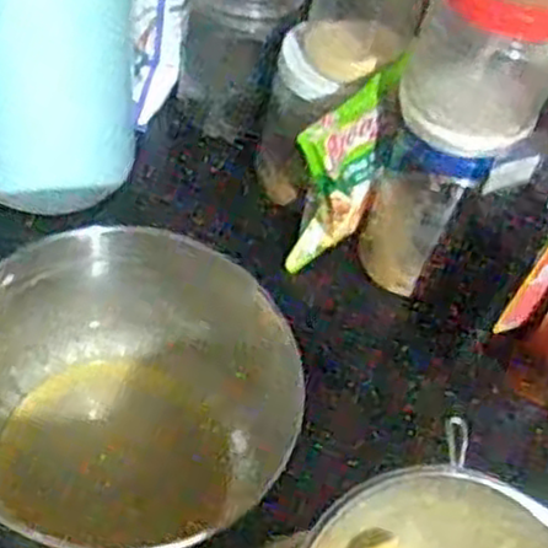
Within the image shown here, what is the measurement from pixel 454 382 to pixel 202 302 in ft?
0.739

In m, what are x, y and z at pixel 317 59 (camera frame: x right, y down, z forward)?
(0.033, -0.166, 0.699)

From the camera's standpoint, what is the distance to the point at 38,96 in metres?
0.683

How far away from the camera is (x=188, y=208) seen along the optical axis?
2.609 ft

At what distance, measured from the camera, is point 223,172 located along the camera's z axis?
2.601ft

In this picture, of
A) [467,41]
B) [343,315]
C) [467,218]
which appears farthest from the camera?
[343,315]

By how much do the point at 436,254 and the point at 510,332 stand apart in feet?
0.258

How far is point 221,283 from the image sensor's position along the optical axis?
601mm

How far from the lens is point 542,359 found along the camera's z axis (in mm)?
683

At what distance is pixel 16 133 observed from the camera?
0.703m

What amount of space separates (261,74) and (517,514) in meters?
0.431

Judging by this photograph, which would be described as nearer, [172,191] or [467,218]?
[467,218]

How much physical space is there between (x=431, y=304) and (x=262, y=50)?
0.252 m

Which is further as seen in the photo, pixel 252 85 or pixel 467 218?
pixel 252 85

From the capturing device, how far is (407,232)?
71.0 cm

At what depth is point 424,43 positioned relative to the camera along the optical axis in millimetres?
620

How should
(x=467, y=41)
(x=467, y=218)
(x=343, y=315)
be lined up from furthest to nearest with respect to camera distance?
1. (x=343, y=315)
2. (x=467, y=218)
3. (x=467, y=41)

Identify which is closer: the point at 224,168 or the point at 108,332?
the point at 108,332

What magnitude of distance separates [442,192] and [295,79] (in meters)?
0.142

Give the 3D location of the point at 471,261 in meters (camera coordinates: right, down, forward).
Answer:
(0.146, -0.010, 0.686)

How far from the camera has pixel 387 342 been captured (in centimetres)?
73.6

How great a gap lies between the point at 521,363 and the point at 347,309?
14.3 cm

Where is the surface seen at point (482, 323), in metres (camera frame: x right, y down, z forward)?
(0.156, 0.037, 0.696)
